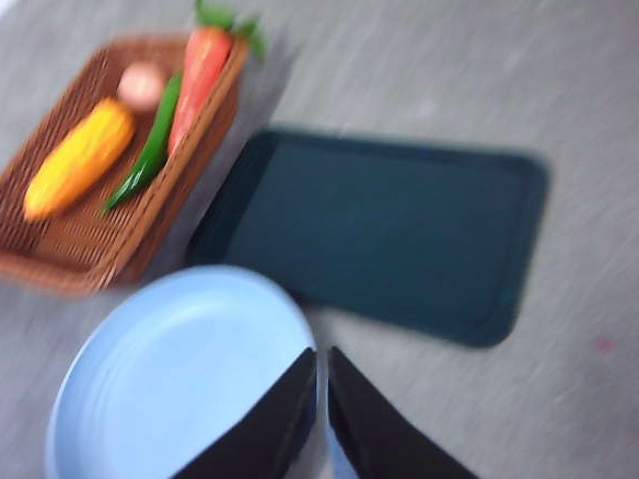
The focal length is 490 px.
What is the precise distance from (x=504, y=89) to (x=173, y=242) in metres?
0.319

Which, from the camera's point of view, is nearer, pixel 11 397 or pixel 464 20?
pixel 11 397

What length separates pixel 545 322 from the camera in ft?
1.035

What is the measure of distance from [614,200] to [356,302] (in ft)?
0.633

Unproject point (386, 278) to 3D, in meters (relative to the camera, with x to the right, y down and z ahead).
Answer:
(0.049, 0.028, 0.360)

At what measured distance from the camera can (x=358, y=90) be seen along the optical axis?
47.6 cm

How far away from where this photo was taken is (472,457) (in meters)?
0.287

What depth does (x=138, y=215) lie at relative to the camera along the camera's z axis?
0.378m

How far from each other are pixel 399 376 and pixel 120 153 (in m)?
0.368

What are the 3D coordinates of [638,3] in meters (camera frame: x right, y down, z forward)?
(0.280, -0.208, 0.434)

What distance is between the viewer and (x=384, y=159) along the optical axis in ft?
1.365

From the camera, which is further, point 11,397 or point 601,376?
point 11,397

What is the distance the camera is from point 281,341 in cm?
35.4

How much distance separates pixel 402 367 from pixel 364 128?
0.723 ft

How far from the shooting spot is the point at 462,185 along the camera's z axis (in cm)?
38.2

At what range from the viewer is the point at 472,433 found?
11.58 inches

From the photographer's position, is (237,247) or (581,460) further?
(237,247)
